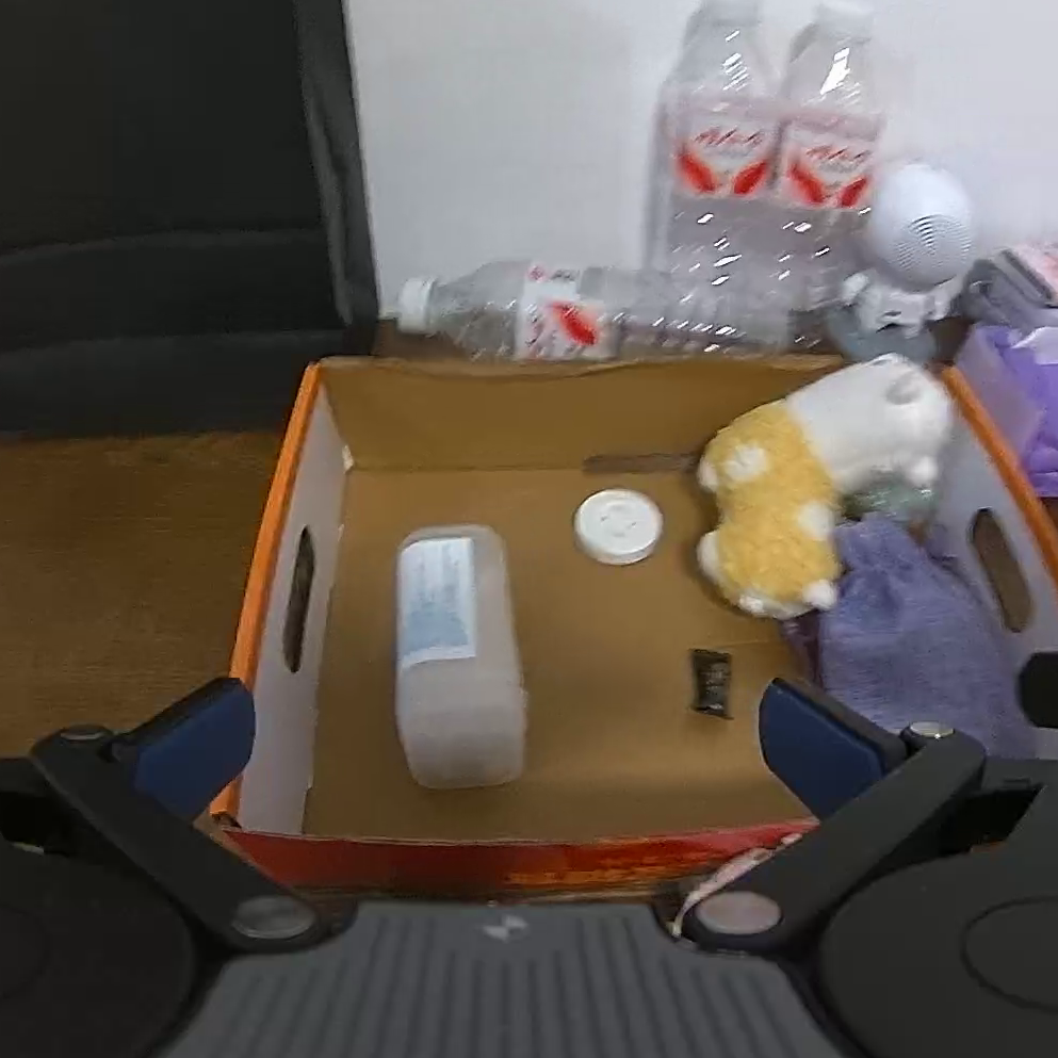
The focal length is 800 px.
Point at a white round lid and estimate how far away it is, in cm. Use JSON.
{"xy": [616, 525], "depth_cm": 38.1}
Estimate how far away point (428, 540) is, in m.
0.303
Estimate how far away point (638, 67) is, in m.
0.422
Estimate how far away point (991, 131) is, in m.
0.436
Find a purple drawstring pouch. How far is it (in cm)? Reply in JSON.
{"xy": [907, 627], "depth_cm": 29.5}
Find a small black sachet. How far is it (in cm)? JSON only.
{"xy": [711, 681], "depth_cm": 32.4}
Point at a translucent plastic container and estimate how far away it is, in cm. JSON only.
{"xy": [457, 652], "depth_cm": 26.7}
